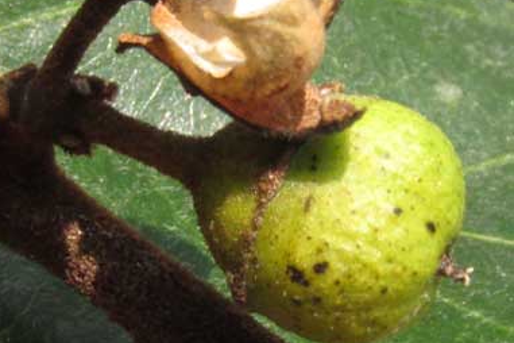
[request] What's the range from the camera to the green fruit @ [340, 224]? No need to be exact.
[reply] 10 centimetres
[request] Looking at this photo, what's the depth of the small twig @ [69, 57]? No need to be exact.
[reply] 11 centimetres
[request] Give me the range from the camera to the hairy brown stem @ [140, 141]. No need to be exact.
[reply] 11 centimetres
